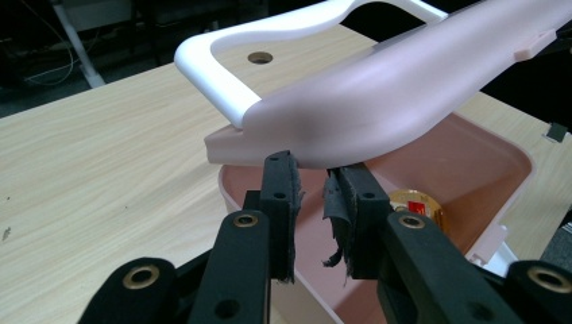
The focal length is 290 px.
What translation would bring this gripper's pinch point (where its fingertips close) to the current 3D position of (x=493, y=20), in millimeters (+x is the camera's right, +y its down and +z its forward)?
(76, -66, 6)

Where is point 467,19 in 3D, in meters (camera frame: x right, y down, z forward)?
(0.071, -0.056, 0.114)

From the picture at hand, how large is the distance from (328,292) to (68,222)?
289 mm

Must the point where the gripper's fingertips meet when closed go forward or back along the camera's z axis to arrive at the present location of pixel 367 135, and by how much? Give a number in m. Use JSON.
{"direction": "back", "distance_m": 0.026}

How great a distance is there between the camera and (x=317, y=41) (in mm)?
634

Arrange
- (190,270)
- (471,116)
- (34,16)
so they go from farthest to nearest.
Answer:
(34,16)
(471,116)
(190,270)

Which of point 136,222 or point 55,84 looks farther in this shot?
point 55,84

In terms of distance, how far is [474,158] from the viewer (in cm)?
27.6

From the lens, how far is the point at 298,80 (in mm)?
528

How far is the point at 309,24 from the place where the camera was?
0.23m

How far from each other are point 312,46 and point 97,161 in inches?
17.80

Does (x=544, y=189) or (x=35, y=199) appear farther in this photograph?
(x=544, y=189)

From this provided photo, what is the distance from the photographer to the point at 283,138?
10.9cm

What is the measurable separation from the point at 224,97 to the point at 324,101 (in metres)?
0.07

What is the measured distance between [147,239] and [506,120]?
551 mm

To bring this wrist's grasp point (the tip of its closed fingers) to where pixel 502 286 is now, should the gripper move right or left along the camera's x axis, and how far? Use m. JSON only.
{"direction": "right", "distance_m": 0.034}

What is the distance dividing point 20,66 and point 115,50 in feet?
1.57

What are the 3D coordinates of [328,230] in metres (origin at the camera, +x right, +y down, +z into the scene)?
(0.047, 0.075, 0.323)

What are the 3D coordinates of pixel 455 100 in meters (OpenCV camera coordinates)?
(0.059, -0.021, 0.101)

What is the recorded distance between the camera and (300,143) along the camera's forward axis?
0.10 m

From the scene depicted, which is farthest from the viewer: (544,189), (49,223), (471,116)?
(471,116)

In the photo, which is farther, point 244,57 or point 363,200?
point 244,57

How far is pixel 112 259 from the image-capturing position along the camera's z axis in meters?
0.29

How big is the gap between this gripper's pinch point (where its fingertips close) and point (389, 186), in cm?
28.0

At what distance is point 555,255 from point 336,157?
4.446ft

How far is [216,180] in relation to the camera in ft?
1.20

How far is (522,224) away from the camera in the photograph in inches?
13.44
